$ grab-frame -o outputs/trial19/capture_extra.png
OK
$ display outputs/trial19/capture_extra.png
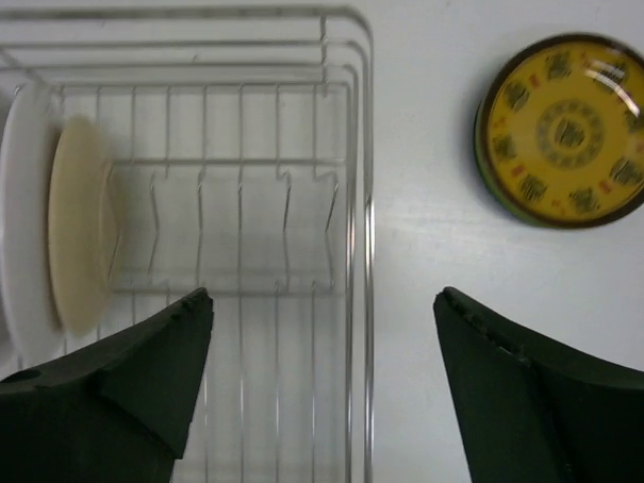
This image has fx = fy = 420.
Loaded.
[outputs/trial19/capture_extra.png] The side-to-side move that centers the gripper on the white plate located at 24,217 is 157 millimeters left.
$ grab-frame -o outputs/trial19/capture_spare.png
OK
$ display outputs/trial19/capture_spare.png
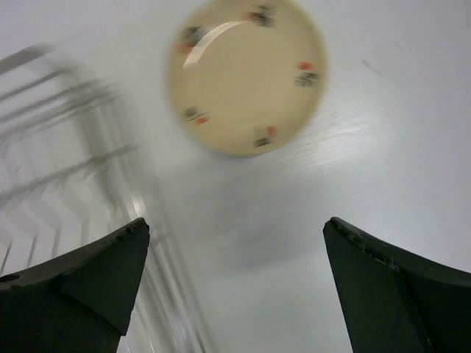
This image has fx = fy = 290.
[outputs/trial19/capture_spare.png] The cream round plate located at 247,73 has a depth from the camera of 282 millimeters.
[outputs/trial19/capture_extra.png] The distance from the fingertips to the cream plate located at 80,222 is 187 millimeters.
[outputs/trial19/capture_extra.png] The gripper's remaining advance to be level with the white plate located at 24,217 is 70 millimeters.
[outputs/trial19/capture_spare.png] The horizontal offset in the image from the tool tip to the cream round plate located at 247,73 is 12 millimeters right.
